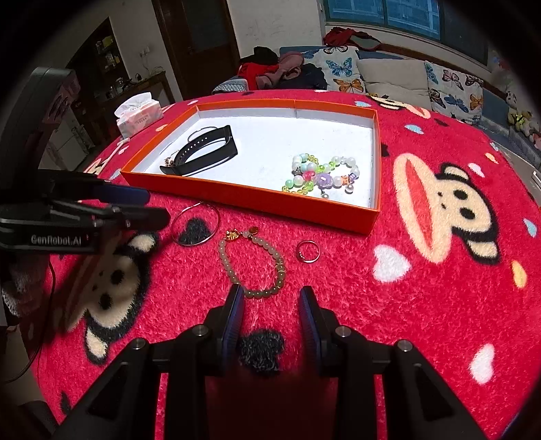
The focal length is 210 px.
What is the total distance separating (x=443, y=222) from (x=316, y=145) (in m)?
0.164

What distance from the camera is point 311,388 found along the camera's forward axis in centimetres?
8.9

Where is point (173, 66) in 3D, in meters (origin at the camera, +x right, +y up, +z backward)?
(-1.112, 1.818, -1.777)

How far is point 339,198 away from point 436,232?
9.5 centimetres

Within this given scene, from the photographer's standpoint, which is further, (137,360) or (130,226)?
(130,226)

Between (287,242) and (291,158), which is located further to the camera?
(291,158)

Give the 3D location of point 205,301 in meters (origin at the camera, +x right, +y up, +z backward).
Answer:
(-0.045, -0.057, -0.135)

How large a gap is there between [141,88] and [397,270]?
262.1 cm

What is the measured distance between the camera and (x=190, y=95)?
84.16 inches

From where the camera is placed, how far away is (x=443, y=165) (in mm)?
190

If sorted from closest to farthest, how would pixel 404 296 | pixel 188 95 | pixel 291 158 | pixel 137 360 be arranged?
pixel 137 360, pixel 404 296, pixel 291 158, pixel 188 95

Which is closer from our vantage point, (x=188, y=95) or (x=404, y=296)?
(x=404, y=296)

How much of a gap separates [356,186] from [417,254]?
85 millimetres

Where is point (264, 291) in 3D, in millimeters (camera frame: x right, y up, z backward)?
(-4, -48, -136)

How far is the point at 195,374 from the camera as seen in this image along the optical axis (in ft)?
0.166

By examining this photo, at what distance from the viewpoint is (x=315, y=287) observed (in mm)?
134

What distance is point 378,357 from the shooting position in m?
0.061

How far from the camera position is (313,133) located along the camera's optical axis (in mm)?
253

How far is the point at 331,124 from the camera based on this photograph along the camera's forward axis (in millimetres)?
266

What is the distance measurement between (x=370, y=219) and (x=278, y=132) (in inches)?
7.15

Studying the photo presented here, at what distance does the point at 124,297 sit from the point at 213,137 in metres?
0.223

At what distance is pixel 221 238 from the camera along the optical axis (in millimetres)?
172

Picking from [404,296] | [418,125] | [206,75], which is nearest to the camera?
[404,296]
